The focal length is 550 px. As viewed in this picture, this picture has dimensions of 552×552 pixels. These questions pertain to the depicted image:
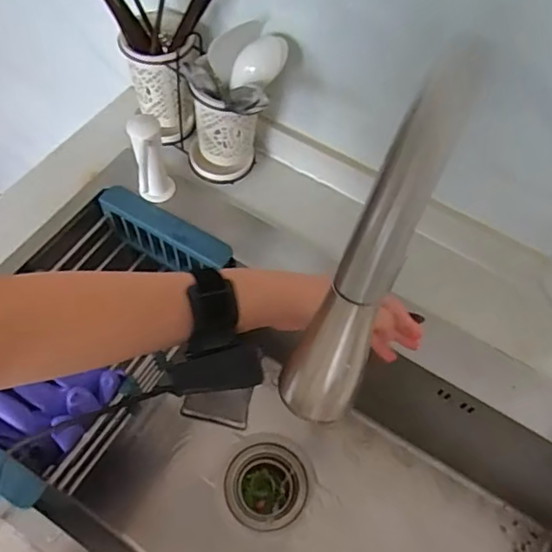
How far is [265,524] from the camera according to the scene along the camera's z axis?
2.308 ft

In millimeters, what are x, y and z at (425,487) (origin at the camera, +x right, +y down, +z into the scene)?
(199, 282, 726)

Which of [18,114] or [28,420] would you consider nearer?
[28,420]

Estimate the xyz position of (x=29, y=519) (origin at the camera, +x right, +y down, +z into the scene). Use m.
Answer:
(-0.231, 0.228, 0.511)

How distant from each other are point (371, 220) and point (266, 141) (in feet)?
1.644

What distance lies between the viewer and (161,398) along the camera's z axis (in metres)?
0.890

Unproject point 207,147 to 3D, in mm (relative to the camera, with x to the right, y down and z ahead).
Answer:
(-87, -162, 687)

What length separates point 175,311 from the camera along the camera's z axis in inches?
15.97

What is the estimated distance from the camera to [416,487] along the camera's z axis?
727mm

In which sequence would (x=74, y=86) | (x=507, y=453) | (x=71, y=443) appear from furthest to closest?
(x=74, y=86)
(x=507, y=453)
(x=71, y=443)

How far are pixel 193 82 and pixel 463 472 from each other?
608mm

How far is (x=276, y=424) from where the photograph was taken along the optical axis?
782 millimetres

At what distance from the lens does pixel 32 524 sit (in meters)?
0.509

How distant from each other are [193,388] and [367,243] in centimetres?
21.9

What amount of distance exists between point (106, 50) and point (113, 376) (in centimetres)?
77.6

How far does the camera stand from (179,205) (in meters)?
0.746

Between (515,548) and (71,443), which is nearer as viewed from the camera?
(71,443)

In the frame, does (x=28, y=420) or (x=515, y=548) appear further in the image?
(x=515, y=548)

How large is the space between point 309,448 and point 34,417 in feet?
1.214

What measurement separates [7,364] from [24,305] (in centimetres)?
3.9

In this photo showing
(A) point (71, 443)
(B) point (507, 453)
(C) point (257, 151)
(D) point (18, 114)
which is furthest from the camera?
(D) point (18, 114)

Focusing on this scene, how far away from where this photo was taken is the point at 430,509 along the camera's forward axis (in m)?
0.713

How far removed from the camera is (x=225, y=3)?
0.619 meters
